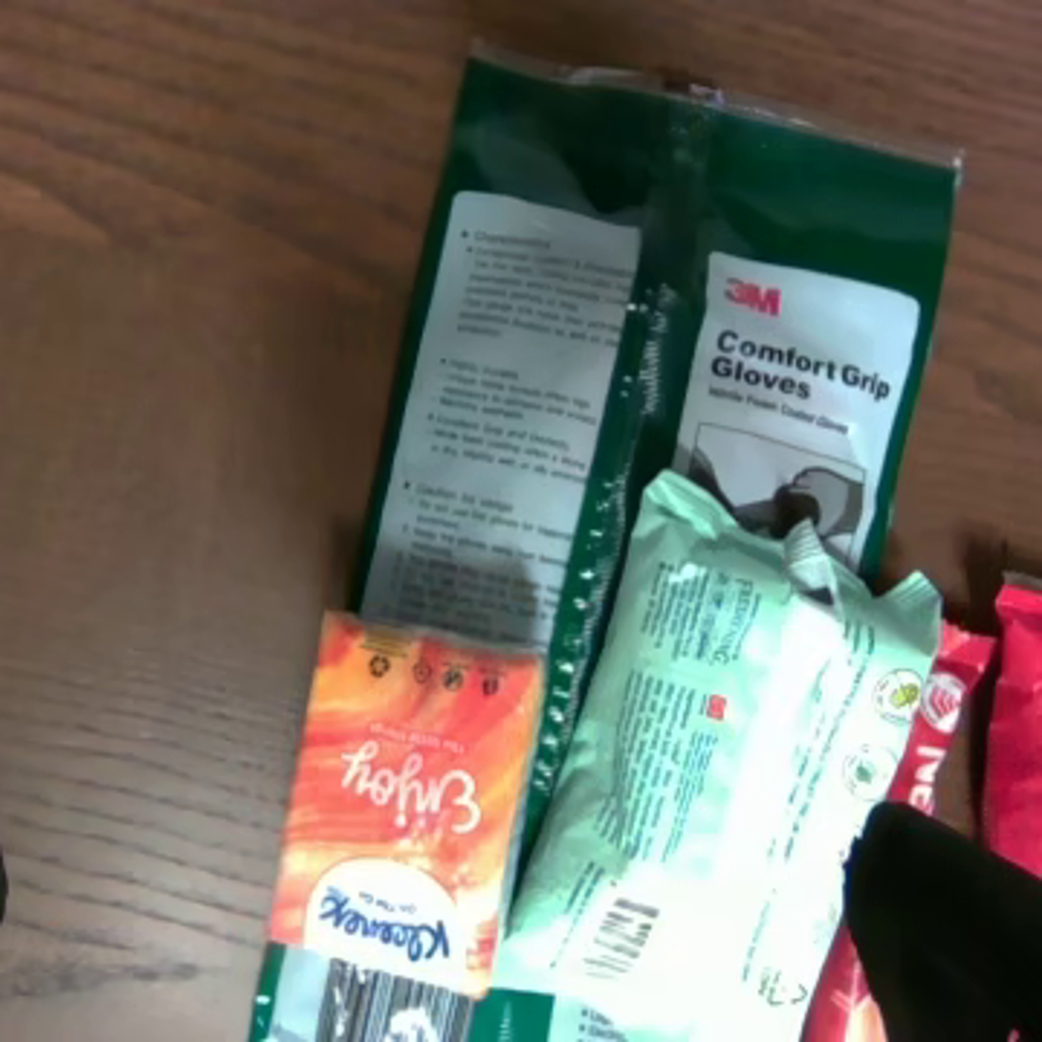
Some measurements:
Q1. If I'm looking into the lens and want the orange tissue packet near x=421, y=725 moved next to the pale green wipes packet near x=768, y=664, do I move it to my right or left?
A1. Left.

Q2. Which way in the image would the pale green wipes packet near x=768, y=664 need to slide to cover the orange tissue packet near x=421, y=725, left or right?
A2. Left.

